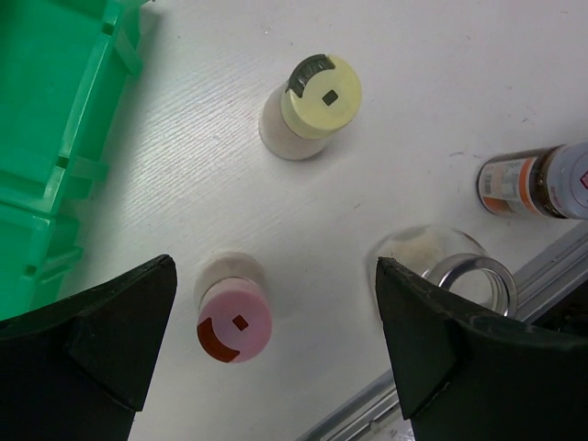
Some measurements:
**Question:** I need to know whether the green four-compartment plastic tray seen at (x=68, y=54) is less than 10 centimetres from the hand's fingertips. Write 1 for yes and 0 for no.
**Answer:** 0

